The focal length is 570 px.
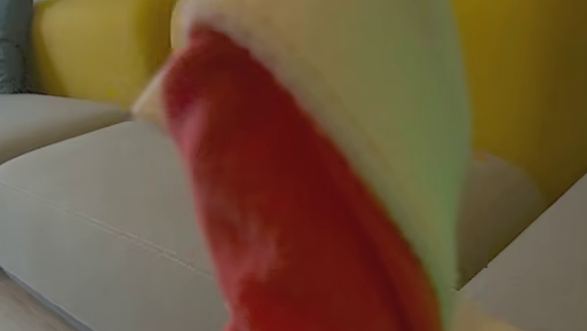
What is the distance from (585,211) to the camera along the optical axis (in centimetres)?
63.2

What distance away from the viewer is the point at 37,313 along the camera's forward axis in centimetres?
136.4

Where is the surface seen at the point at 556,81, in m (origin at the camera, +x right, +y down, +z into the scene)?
(0.443, -0.140, 0.928)

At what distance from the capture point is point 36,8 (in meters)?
2.249

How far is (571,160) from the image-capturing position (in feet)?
3.115

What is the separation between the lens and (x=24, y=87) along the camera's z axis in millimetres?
2233

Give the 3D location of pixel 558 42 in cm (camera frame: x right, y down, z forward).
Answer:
(44.3, -20.4, 91.9)

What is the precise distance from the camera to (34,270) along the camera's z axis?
1192 millimetres

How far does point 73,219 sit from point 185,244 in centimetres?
30.1

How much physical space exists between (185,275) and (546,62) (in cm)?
66.9

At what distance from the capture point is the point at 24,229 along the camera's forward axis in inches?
45.69

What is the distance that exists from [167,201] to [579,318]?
63.5 centimetres

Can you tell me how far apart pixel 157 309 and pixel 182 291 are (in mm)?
96

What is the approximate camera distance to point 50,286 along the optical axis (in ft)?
3.761

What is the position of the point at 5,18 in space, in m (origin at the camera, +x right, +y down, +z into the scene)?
(-1.069, -0.544, 2.197)

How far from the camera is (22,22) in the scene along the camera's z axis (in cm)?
221.8
